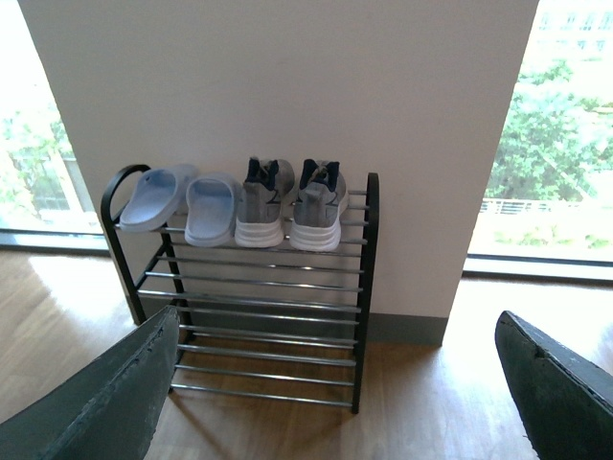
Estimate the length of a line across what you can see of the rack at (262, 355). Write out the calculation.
Real span ~ 49.1 cm
Edges: (123, 284), (370, 293)
Span in the image = sqrt((370 - 123)**2 + (293 - 284)**2) = 247 px
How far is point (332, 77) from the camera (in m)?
0.659
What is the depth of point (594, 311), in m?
1.184
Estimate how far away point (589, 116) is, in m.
1.008
